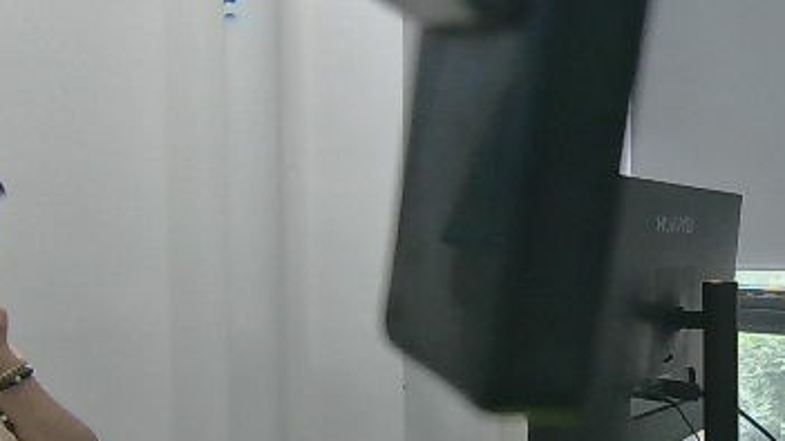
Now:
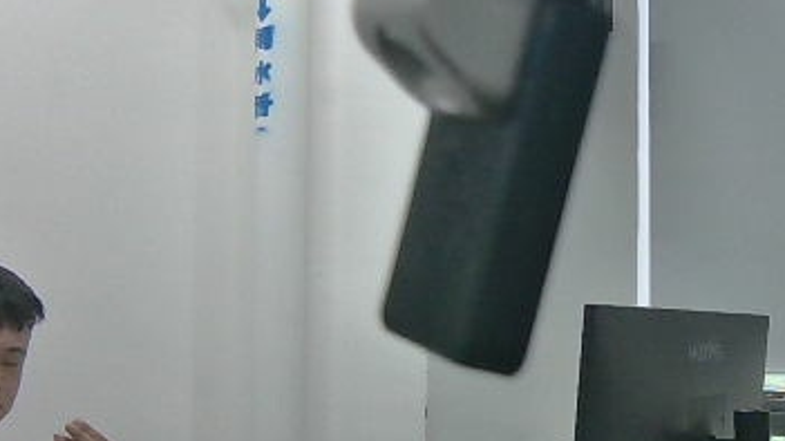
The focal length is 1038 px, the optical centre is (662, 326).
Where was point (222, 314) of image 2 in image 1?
[196, 205]
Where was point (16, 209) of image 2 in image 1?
out of view
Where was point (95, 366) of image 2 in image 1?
[68, 256]
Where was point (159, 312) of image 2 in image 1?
[132, 202]
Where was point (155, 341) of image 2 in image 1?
[128, 232]
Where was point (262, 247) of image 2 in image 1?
[234, 135]
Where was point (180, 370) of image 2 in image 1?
[155, 262]
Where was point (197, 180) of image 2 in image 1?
[166, 67]
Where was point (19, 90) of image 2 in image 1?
out of view
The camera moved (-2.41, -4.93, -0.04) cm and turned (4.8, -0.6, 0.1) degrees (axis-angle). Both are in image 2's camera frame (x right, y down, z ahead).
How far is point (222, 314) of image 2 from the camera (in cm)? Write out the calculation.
Match in image 1: (196, 205)
Lens distortion: small
Corrected for the turn = (196, 205) rotated by (-4.8, 0.6, -0.1) degrees = (212, 294)
Parallax in y = 294 - 314 = -20 px
Pixels from centre = 294 - 326 = -32 px
Depth = (focal length * move down - pixels from centre * move ahead) / parallax = (1038 * (-4.93) - (-32) * (-0.04)) / (-20) = (-5117.34 - 1.28) / (-20) = -5118.62 / (-20) = 255.9 cm
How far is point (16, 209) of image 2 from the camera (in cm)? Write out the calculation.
Match in image 1: out of view, so can't triangulate
Depth ~ 225.0 cm
